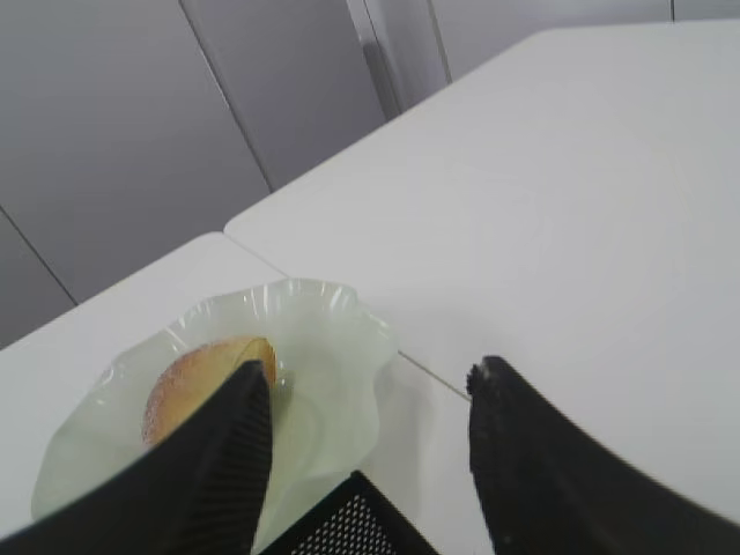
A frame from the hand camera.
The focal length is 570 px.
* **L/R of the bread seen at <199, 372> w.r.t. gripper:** left
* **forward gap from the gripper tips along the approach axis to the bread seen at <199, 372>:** 7.7 inches
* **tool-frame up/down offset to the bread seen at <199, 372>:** down: 5.5 inches
